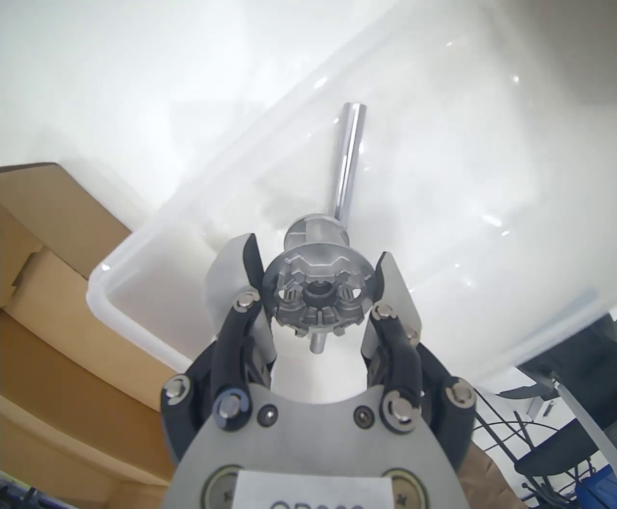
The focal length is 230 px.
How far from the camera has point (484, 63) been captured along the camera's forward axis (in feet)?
0.469

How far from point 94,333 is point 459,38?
40.9 cm

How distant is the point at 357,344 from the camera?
25.9cm

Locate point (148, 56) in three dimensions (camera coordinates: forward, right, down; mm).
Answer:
(135, -98, -127)

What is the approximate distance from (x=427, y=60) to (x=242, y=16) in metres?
0.120

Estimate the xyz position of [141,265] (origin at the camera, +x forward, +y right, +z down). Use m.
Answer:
(0.201, -0.144, 0.008)

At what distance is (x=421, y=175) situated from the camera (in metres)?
0.177

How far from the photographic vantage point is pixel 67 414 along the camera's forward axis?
22.5cm

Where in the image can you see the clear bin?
[140,327]

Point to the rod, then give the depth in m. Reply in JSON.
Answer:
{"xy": [348, 158], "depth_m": 0.162}

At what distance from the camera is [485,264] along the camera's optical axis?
0.215 metres

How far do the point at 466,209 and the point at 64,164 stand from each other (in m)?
0.320

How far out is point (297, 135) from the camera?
0.525 ft

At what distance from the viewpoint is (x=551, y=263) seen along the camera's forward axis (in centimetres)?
21.7

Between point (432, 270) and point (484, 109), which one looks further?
point (432, 270)

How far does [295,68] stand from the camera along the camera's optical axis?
0.142m

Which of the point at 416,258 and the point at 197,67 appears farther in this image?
the point at 416,258

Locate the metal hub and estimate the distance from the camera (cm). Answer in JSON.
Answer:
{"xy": [318, 289], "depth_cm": 11.7}

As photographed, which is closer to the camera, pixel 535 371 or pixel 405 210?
pixel 405 210

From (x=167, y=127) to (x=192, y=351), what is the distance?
22.1cm
